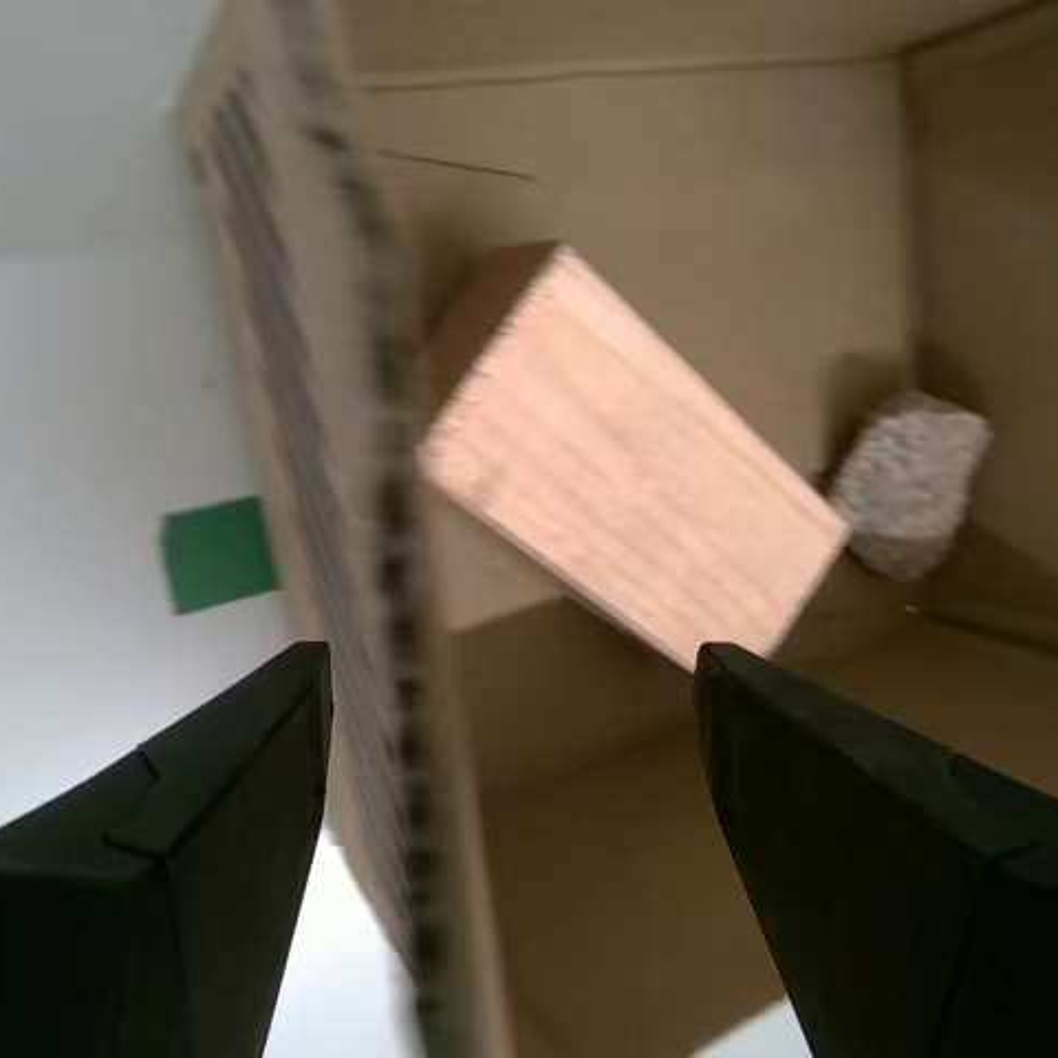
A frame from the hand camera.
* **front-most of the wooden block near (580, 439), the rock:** The wooden block.
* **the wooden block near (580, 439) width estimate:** 63 millimeters.
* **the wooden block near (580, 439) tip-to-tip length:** 133 millimeters.
